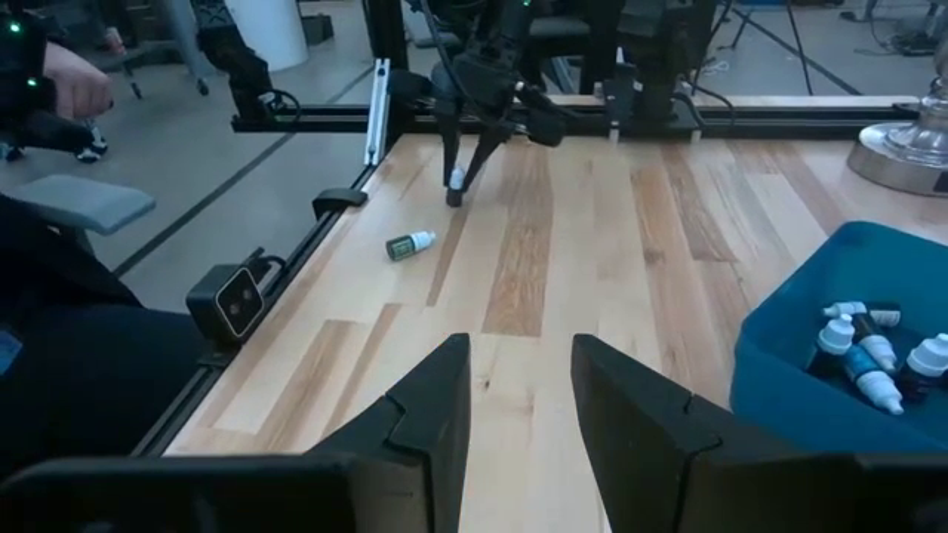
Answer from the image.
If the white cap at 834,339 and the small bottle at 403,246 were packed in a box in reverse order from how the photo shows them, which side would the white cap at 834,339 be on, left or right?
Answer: Left
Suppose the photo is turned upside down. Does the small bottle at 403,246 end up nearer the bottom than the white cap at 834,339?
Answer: Yes
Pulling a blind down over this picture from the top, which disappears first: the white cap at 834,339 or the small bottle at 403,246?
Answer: The small bottle
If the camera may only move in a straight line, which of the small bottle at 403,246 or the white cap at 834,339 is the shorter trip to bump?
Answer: The white cap
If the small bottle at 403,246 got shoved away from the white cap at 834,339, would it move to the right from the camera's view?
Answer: No
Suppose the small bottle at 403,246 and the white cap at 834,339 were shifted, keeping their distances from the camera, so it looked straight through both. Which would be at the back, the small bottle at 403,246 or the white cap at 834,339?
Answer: The small bottle
